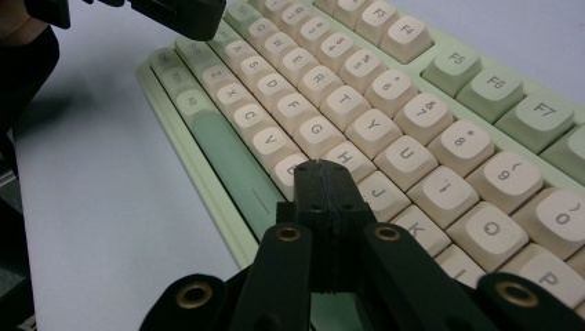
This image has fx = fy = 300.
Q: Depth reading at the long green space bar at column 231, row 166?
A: 13.1 centimeters
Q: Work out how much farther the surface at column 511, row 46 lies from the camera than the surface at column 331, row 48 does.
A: 2.4 centimeters
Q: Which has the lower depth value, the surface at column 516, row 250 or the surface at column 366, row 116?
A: the surface at column 516, row 250
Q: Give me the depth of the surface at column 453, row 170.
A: 11.1 centimeters
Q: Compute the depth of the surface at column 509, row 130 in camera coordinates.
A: 11.3 centimeters
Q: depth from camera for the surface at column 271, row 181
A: 12.6 centimeters
